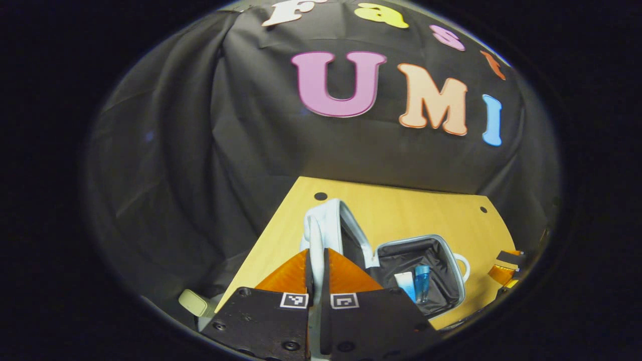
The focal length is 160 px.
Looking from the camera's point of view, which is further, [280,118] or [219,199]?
[219,199]

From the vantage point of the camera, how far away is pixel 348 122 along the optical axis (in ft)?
1.77

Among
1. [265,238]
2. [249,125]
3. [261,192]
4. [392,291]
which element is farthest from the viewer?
[261,192]

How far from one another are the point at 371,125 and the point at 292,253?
552 millimetres

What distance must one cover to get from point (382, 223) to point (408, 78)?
1.941 feet

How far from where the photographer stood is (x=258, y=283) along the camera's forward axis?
1.045ft

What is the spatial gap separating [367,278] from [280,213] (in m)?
0.53

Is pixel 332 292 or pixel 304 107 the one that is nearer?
pixel 332 292

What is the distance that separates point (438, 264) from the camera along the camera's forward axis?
0.31 m

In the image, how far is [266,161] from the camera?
0.73 m

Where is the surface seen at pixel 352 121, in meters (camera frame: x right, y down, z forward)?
(0.118, -0.253, 0.533)

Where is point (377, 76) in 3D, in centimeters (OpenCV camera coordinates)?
(19.1, -39.9, 39.4)

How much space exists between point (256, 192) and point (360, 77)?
2.578ft

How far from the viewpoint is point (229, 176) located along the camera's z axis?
0.74 m

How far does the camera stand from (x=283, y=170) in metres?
0.75

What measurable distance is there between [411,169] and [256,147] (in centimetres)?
69.7

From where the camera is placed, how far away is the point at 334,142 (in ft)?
2.00

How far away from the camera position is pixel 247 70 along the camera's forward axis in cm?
43.3

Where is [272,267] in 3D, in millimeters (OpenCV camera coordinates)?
(-132, 263, 371)

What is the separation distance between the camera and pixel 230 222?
78.0 cm

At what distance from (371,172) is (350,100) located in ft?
1.15

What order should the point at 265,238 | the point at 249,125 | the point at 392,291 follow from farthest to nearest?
the point at 249,125
the point at 265,238
the point at 392,291

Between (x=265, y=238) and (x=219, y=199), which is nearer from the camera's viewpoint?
(x=265, y=238)
